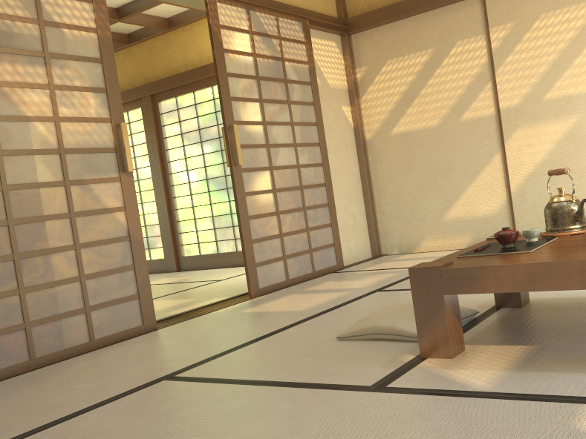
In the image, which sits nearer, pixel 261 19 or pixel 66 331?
pixel 66 331

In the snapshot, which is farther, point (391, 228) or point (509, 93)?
point (391, 228)

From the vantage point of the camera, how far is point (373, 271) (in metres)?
5.39

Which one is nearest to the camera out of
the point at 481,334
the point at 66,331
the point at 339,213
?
the point at 481,334

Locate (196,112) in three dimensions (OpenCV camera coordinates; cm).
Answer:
(-115, -128, 788)

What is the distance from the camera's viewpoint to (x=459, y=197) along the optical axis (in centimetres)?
610

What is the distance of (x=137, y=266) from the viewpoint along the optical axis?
406 centimetres

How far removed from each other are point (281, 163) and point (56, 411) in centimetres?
319

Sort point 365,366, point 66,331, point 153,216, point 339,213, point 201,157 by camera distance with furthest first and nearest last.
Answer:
point 153,216, point 201,157, point 339,213, point 66,331, point 365,366

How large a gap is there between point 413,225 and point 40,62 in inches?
152

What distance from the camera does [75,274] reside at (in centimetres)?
371

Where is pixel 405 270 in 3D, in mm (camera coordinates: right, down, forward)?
(884, 398, 5132)

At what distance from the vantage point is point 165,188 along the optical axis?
8.28m

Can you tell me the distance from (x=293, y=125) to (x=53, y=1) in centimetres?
228

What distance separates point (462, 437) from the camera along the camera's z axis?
1.67 metres

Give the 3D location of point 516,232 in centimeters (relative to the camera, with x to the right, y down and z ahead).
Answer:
(90, 5, 264)

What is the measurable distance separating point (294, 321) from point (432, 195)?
302 centimetres

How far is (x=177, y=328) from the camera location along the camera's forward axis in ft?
13.2

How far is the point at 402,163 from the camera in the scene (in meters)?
6.40

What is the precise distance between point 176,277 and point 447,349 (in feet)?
17.6

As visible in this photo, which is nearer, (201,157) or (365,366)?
(365,366)

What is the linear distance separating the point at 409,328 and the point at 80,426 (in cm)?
135

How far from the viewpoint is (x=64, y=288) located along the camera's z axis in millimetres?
3648
